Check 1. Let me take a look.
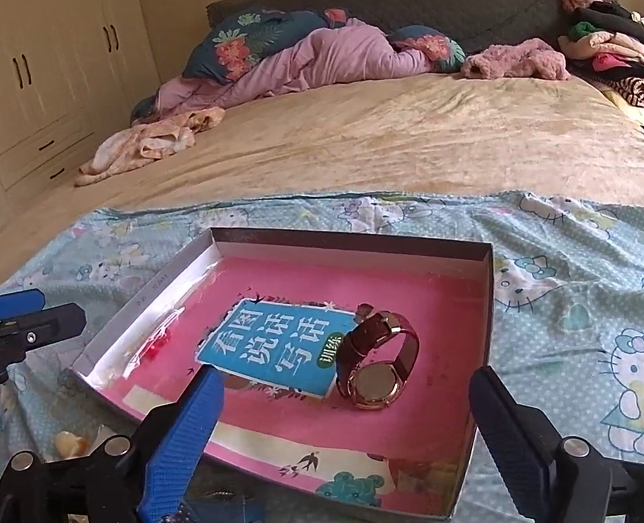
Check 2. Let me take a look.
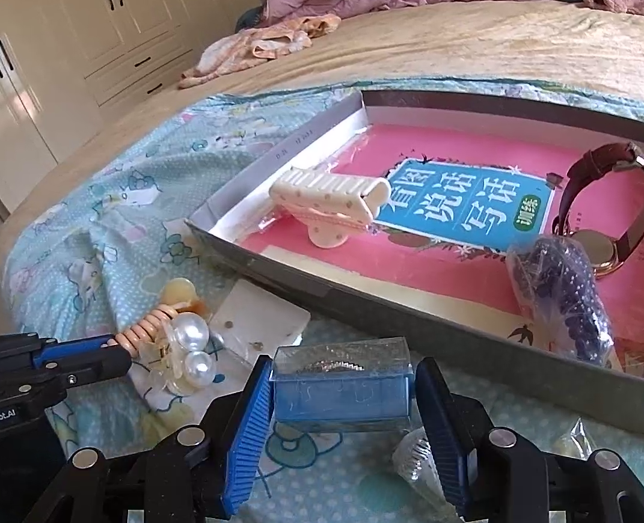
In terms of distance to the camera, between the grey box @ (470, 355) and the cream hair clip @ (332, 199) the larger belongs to the cream hair clip.
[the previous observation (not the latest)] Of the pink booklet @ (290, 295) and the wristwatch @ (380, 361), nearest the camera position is the wristwatch.
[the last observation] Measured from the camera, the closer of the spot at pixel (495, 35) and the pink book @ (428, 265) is the pink book @ (428, 265).
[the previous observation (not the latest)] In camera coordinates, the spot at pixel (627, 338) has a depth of 20.7 centimetres.
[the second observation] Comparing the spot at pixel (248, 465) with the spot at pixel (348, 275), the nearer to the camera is the spot at pixel (248, 465).
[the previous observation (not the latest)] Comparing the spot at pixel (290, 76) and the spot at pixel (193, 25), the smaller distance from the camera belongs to the spot at pixel (290, 76).
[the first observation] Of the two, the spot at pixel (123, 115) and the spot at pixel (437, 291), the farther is the spot at pixel (123, 115).
